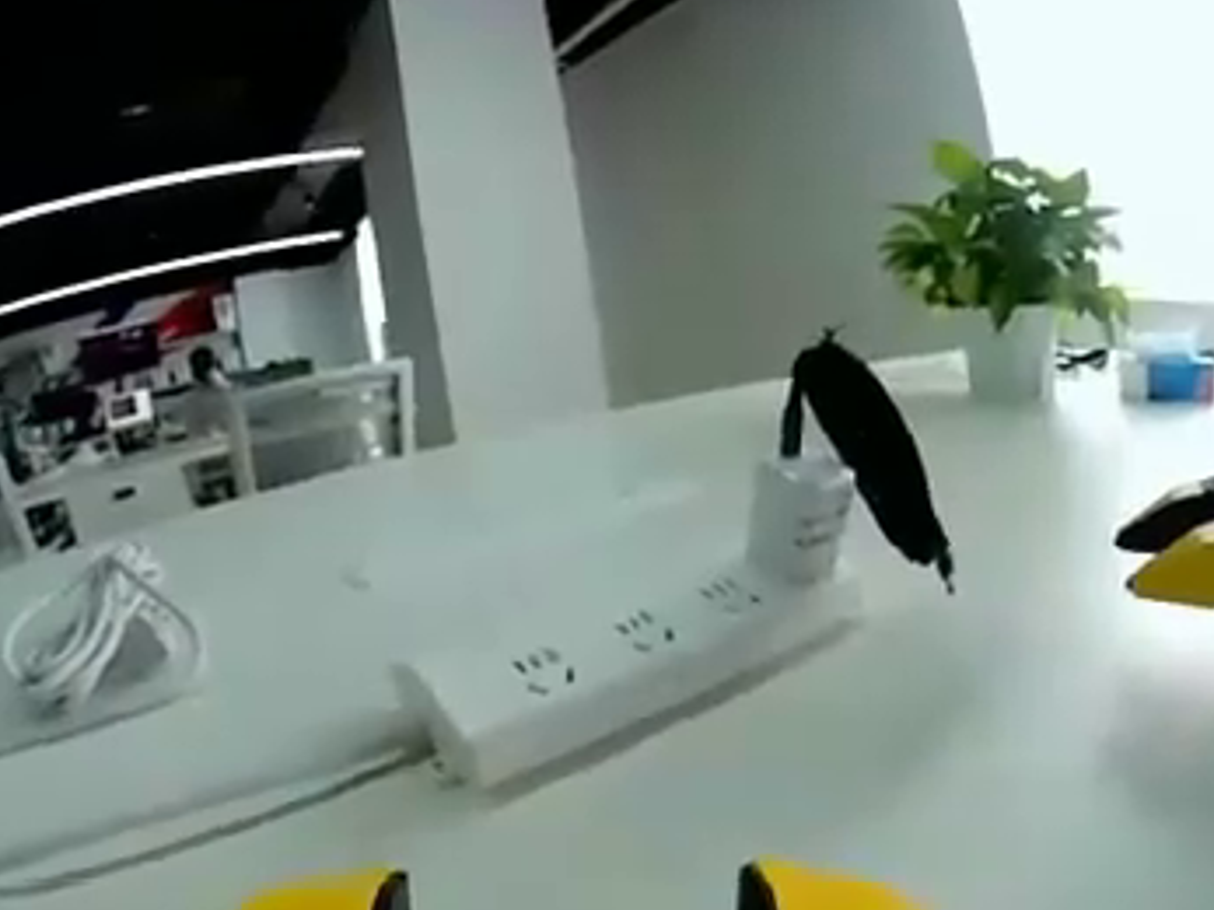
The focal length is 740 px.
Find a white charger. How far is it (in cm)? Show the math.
Position in the image: (802, 516)
Endpoints: (792, 584), (809, 452)
Apparent span = √((809 − 792)² + (584 − 452)²) = 133 px
Real span ≈ 5.7 cm
Depth = focal length × real span ÷ apparent span = 740 × 5.7 ÷ 133 = 31.7 cm
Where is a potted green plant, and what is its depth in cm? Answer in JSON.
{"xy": [1009, 246], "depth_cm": 77.1}
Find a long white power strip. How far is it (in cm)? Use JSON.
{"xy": [593, 663], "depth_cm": 26.9}
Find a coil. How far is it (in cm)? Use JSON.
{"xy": [85, 628], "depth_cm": 36.7}
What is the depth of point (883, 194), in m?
2.349
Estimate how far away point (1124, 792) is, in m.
0.171
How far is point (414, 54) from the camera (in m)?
2.781
